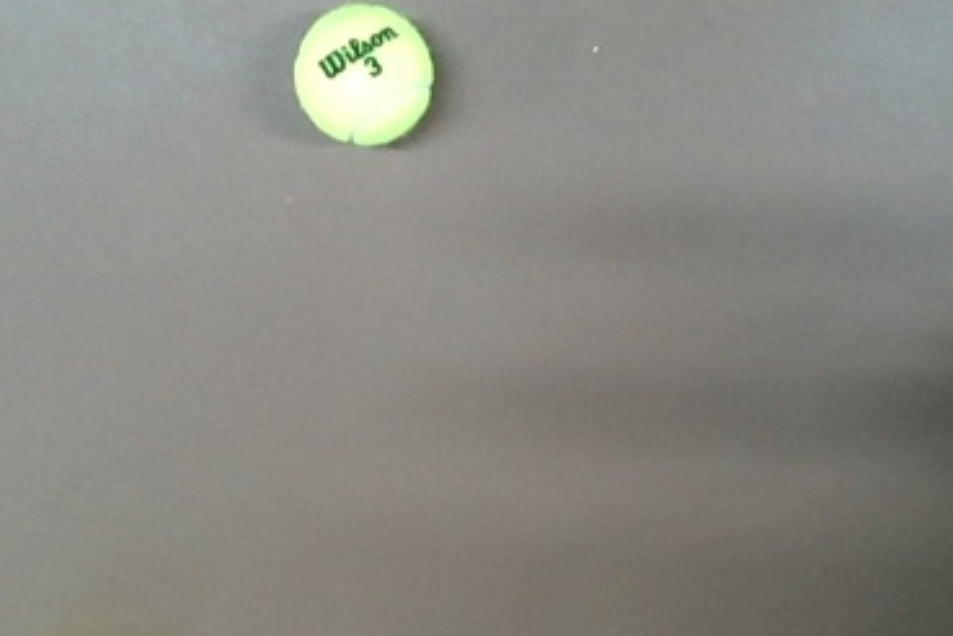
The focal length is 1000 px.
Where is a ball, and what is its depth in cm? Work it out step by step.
Location: (365, 63)
Edges: (364, 3), (364, 146)
Apparent size = 146 - 3 = 143 px
True size ≈ 6.7 cm
Distance = focal length × true size / apparent size = 1000 × 6.7 / 143 = 46.9 cm
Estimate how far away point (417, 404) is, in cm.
58.2
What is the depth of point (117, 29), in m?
0.526
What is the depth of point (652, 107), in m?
0.543
